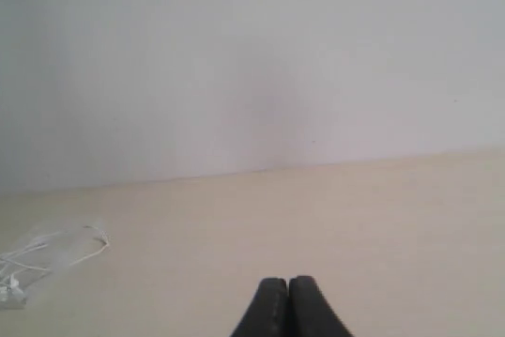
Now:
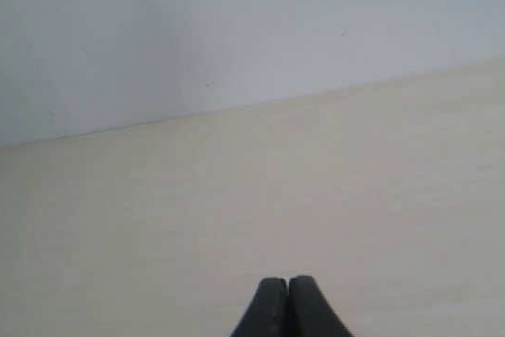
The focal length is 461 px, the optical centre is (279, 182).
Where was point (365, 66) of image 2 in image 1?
[476, 133]
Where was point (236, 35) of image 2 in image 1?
[346, 97]
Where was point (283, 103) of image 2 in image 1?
[387, 164]
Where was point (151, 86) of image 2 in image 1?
[261, 140]
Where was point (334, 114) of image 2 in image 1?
[441, 180]
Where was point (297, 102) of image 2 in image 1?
[401, 164]
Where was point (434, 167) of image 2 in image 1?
out of view
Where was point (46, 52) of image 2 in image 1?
[175, 104]
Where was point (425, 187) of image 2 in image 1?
out of view
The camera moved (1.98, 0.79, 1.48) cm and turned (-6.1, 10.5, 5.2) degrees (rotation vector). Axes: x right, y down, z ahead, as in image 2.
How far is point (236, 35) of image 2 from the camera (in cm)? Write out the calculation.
Same point in image 1: (346, 97)
Lens distortion: small
With the camera's turn undone = (346, 97) rotated by (6.1, -10.5, -5.2) degrees = (251, 44)
Disparity in x = 251 - 236 = 15 px
Pixels from centre = 251 - 279 = -28 px
Depth = (focal length * move right - pixels from centre * move ahead) / disparity = (461 * 1.98 - (-28) * 1.48) / 15 = (912.78 - (-41.44)) / 15 = 954.22 / 15 = 63.6 cm
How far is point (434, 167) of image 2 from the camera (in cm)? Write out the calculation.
Same point in image 1: out of view, so can't triangulate
Depth: about 47.8 cm
